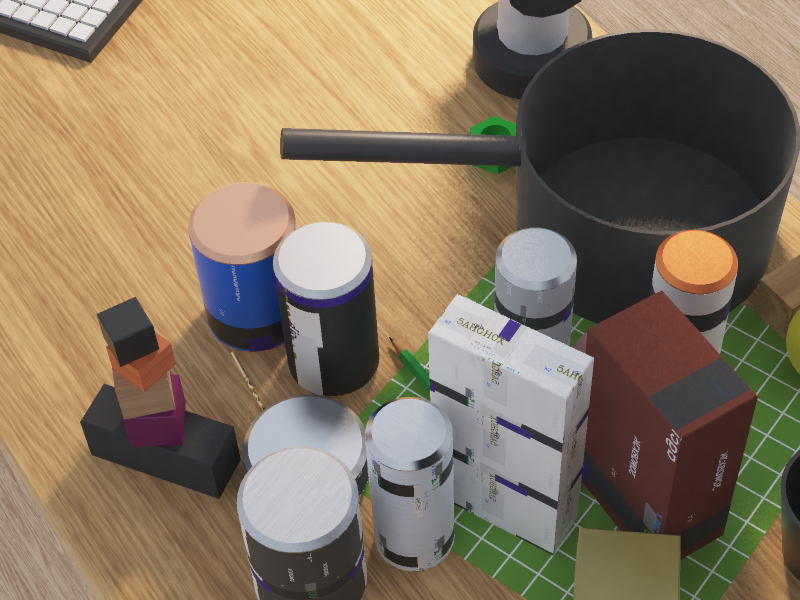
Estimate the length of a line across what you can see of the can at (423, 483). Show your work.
True size ~ 5.1 cm
Edges: (370, 485), (453, 483)
Size in the image = sqrt((453 - 370)**2 + (485 - 483)**2) = 83 px
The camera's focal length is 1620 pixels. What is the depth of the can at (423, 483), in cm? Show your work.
Depth = focal length * true size / size in the image = 1620 * 5.1 / 83 = 99.5 cm
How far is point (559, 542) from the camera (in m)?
1.071
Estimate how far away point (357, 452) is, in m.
1.084
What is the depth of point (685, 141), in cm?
128.3
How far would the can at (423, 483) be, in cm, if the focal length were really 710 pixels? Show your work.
Depth = focal length * true size / size in the image = 710 * 5.1 / 83 = 43.6 cm
